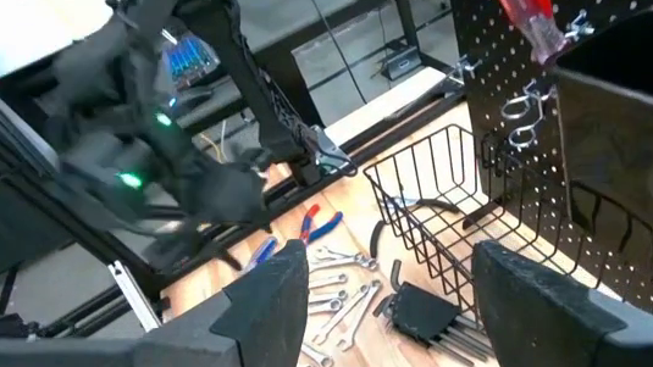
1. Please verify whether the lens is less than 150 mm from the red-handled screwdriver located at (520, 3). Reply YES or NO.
NO
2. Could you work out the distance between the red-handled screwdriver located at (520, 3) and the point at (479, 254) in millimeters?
205
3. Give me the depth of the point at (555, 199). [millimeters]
446
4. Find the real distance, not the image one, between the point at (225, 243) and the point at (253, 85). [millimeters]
317
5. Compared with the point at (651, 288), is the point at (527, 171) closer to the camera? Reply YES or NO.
NO
